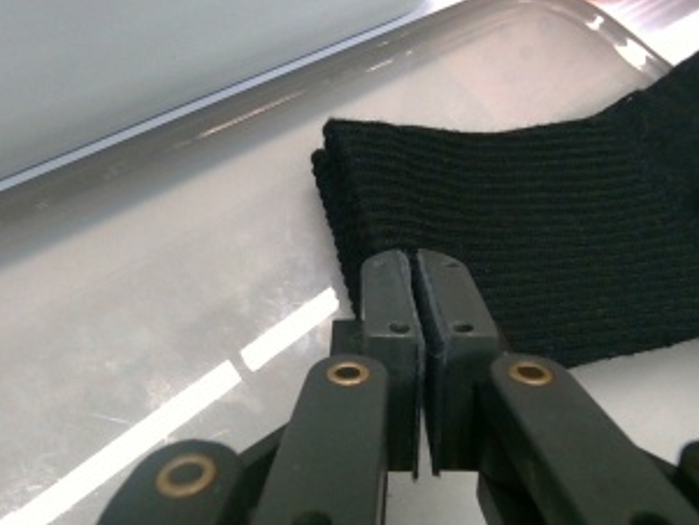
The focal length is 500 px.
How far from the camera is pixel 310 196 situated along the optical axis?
0.147 meters

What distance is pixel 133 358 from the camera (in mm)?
118

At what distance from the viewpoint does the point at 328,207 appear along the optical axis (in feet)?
0.428

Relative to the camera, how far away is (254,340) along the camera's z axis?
12.4 centimetres

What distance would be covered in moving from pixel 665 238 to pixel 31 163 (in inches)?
6.81

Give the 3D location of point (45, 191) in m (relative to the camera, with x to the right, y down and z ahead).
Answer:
(-0.081, -0.019, 0.134)

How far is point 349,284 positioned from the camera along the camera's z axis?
0.415 feet

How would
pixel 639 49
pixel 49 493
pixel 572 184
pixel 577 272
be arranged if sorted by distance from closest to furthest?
pixel 49 493, pixel 577 272, pixel 572 184, pixel 639 49

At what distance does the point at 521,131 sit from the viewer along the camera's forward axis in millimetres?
150

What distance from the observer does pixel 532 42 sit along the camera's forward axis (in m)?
0.196

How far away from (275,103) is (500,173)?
74mm

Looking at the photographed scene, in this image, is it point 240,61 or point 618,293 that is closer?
point 618,293

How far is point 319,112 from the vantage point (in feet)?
0.533

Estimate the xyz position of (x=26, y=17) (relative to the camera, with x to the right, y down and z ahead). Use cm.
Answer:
(-6.5, -5.0, 10.2)

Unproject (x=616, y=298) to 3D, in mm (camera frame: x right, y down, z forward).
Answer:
(65, 9, 120)

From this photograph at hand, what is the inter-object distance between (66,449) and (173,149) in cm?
8.3

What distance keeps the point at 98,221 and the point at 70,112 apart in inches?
1.11

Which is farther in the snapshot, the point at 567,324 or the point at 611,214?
the point at 611,214

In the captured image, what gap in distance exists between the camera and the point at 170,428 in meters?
0.112

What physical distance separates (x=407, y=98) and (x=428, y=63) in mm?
20

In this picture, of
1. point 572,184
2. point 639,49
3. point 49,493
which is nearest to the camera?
point 49,493

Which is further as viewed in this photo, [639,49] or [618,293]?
[639,49]

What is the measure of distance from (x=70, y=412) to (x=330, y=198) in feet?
0.251
